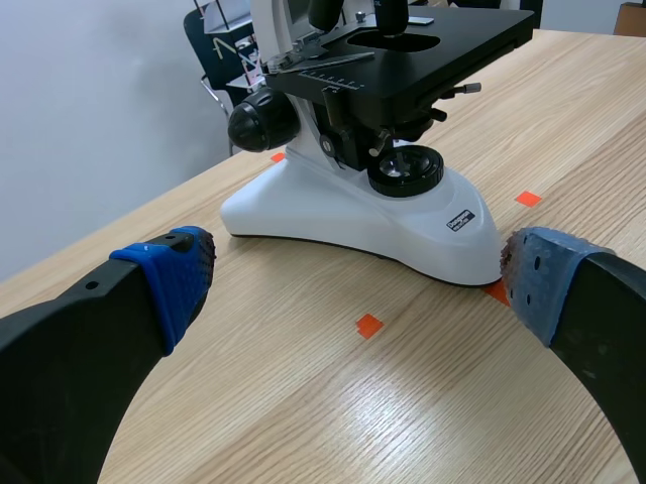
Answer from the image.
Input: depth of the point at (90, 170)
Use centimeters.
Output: 121.8 centimeters.
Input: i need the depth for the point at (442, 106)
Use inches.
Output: 22.9 inches.
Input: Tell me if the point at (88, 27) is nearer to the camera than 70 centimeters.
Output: No.
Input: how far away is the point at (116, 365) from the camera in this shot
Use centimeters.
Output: 8.2 centimeters.
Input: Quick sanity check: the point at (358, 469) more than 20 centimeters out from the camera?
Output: Yes.
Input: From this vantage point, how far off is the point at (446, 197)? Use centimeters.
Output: 33.2 centimeters.
